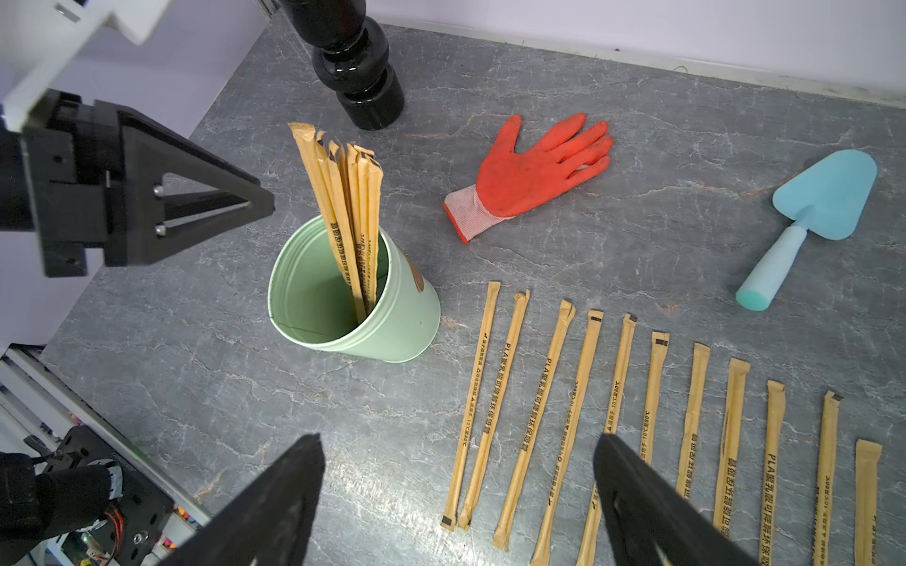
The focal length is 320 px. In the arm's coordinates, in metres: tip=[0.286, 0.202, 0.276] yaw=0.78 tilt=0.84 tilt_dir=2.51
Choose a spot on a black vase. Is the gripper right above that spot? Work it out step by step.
Black vase: at (357, 73)
Where the gripper would land: (500, 418)
Error right in the image ≈ -0.155 m
Error up in the image ≈ 0.375 m
Image right, in the arm's axes = (cos(yaw), sin(yaw)) = (cos(0.78), sin(0.78)) = (0.711, 0.703)
Image up, in the arm's axes = (-sin(yaw), cos(yaw)) = (-0.703, 0.711)
Move = error right * image right + error up * image up = -0.155 * (0.711, 0.703) + 0.375 * (-0.703, 0.711) = (-0.374, 0.158) m
Target = tip + move = (0.286, 0.202) + (-0.374, 0.158) = (-0.088, 0.360) m
Length of the move = sqrt((-0.374)^2 + 0.158^2) = 0.406 m
Lined up (within 0.02 m)? 0.406 >= 0.02, so no
